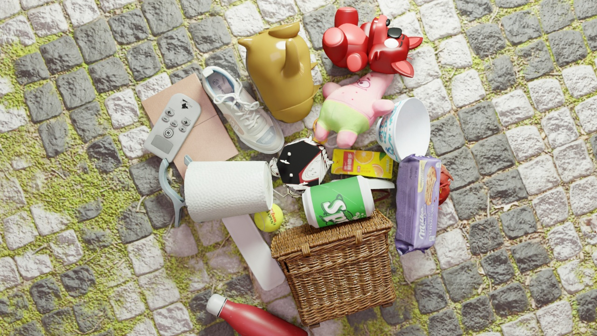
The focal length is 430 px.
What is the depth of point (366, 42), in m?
0.85
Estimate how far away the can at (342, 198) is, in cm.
90.1
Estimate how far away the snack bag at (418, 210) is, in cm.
86.7
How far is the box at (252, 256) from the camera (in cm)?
98.3
